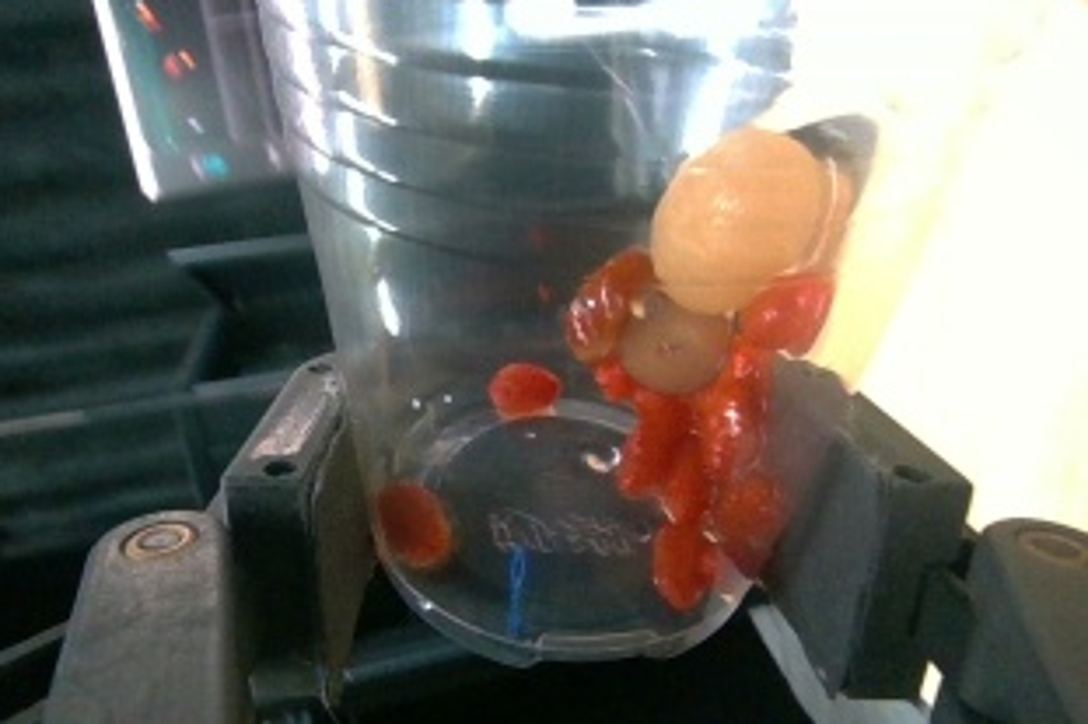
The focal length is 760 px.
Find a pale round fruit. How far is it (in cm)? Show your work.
Position in the image: (739, 215)
Opposite edges: (659, 275), (813, 160)
Span in pixels = sqrt((813 - 659)**2 + (275 - 160)**2) = 192 px
Physical span ~ 1.5 cm
Distance from the camera = focal length * physical span / span in pixels = 760 * 1.5 / 192 = 5.9 cm
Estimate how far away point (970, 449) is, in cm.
30.2
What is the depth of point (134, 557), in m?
0.07
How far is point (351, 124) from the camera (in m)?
0.06
